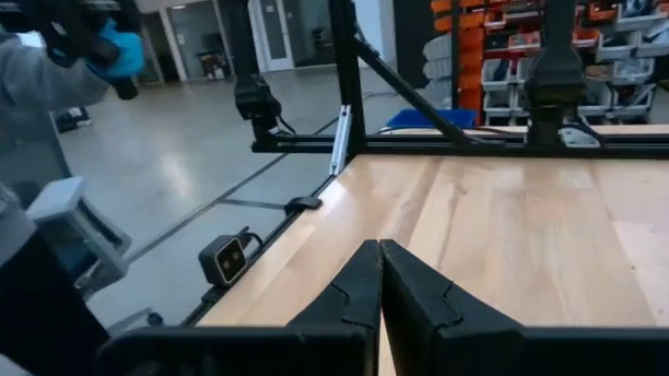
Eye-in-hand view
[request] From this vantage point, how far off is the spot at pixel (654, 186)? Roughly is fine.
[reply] Approximately 19 in.
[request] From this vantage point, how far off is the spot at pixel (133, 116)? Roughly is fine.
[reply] Approximately 216 in.
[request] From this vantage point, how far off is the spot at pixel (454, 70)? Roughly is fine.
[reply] Approximately 99 in.
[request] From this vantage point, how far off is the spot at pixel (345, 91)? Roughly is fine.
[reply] Approximately 28 in.
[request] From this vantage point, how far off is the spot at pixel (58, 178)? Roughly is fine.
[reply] Approximately 46 in.
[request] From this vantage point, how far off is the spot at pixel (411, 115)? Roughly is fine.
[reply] Approximately 101 in.
